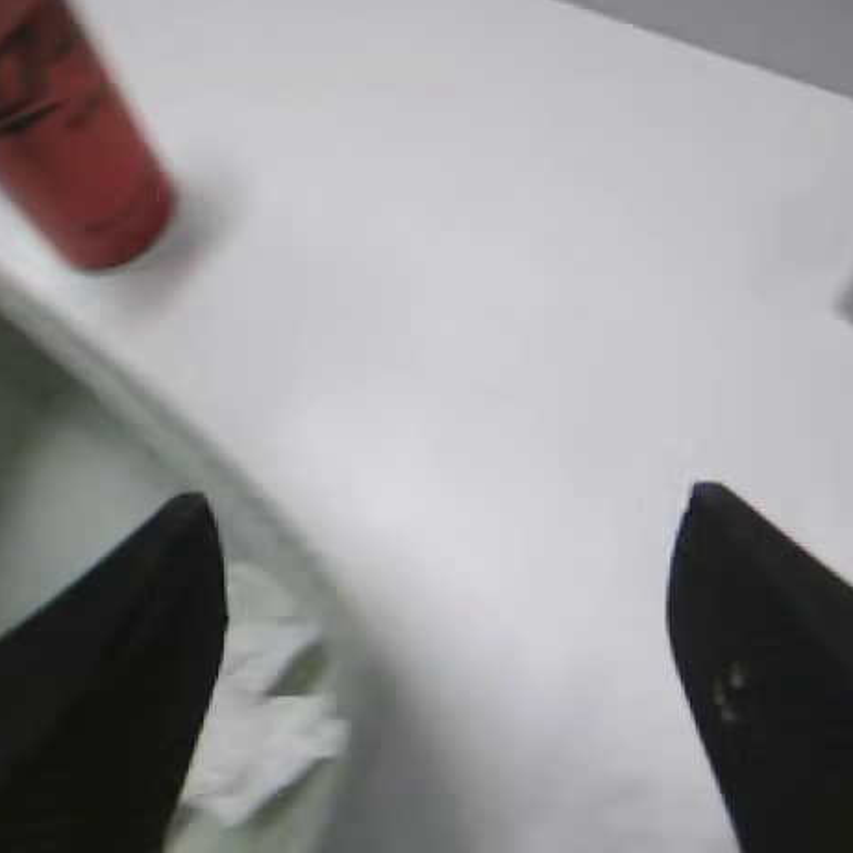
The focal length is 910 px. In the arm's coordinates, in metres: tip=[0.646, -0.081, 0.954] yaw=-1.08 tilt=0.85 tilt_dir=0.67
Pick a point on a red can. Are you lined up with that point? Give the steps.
Red can: at (41, 113)
Spot straight below the gripper: (553, 677)
Offset right in the picture ≈ -0.127 m
Offset up in the picture ≈ 0.146 m
Picture right, in the arm's axes = (cos(yaw), sin(yaw)) = (cos(-1.08), sin(-1.08)) = (0.471, -0.882)
Picture up, in the arm's axes = (-sin(yaw), cos(yaw)) = (0.882, 0.471)
Move = offset right · picture right + offset up · picture up = -0.127 · (0.471, -0.882) + 0.146 · (0.882, 0.471) = (0.069, 0.181) m
Target = tip + move = (0.646, -0.081) + (0.069, 0.181) = (0.715, 0.100) m
Distance to move = √(0.069² + 0.181²) = 0.194 m
Lined up (within 0.02 m)? 0.194 ≥ 0.02, so no
